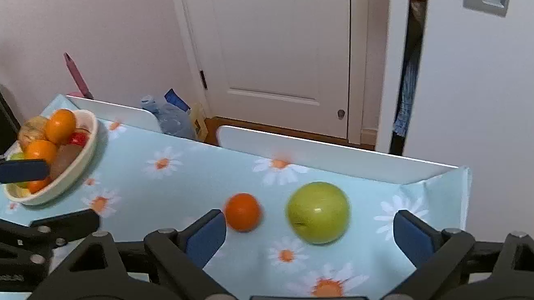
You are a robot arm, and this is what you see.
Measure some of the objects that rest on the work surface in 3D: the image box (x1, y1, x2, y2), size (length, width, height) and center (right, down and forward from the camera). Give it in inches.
1. green apple: [286, 182, 350, 244], [1.8, 1.8, 1.9], [1.8, 2.4, 10.1] in

